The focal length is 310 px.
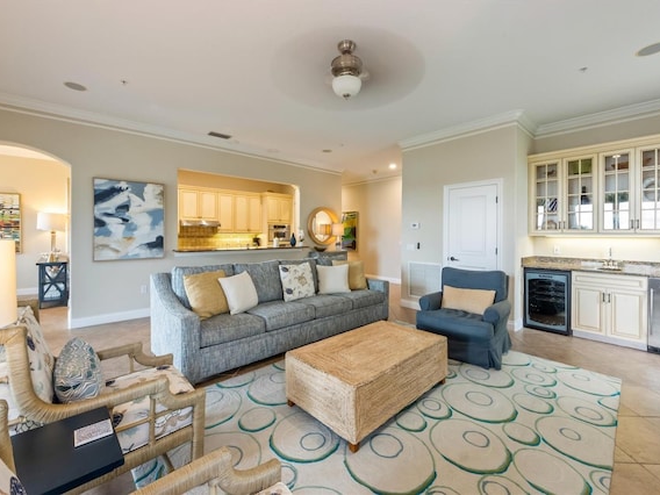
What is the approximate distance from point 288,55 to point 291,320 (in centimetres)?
254

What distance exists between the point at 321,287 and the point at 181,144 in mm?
3393

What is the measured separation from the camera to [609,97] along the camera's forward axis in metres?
3.54

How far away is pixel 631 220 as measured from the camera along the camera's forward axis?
3.64m

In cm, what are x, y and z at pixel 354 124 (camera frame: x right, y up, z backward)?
(38, 180, -455)

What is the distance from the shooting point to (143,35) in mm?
2614

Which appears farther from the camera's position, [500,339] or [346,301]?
[346,301]

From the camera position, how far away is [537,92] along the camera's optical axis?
11.3 feet

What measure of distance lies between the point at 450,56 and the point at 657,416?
10.8 feet

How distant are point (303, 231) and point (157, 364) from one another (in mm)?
4930

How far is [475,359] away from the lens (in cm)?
297

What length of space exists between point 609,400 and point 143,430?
3.23m

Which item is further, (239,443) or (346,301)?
(346,301)

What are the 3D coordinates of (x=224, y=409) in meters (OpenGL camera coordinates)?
(-0.79, -1.22, -2.37)

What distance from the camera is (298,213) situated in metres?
6.82

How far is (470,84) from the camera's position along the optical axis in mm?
3295

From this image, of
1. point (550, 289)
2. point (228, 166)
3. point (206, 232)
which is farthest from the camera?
point (206, 232)

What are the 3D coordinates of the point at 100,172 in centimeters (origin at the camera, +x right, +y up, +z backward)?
(-322, 105, -451)

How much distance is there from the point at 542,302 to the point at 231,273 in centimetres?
404

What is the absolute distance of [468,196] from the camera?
4.59m

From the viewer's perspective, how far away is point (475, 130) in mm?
4443

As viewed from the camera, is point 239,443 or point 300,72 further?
point 300,72

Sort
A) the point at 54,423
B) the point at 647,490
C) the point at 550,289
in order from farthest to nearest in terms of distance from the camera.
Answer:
the point at 550,289, the point at 647,490, the point at 54,423
